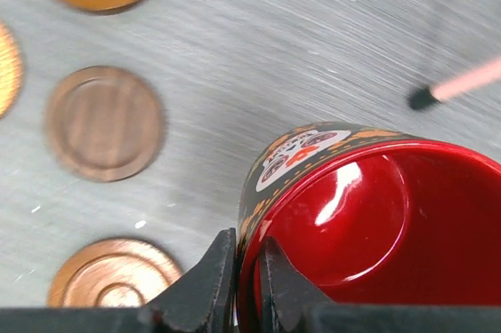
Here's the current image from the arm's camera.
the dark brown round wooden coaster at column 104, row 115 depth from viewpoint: 29.8 cm.
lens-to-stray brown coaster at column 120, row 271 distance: 30.4 cm.
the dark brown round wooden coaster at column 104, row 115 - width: 8.8 cm.
